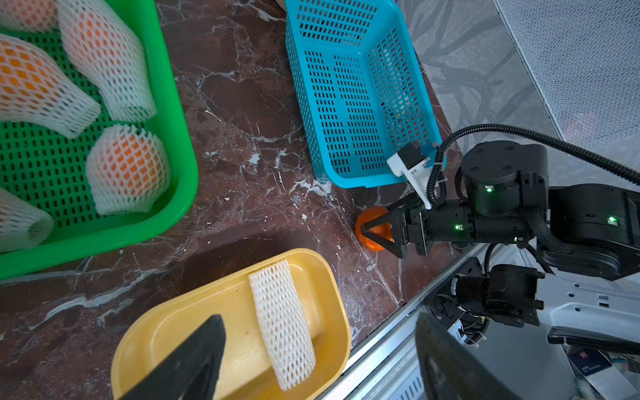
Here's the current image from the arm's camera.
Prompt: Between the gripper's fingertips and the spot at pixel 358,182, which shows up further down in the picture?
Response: the gripper's fingertips

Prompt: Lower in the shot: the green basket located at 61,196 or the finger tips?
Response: the finger tips

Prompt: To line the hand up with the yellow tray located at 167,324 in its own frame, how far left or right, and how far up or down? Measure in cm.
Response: 18.2 cm left, 16.1 cm down

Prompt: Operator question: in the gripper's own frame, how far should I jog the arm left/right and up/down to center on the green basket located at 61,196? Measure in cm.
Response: 30.0 cm left, 2.7 cm down

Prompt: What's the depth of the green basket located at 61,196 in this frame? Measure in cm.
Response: 26.1 cm

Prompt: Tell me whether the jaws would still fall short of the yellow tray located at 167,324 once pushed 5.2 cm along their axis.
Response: yes

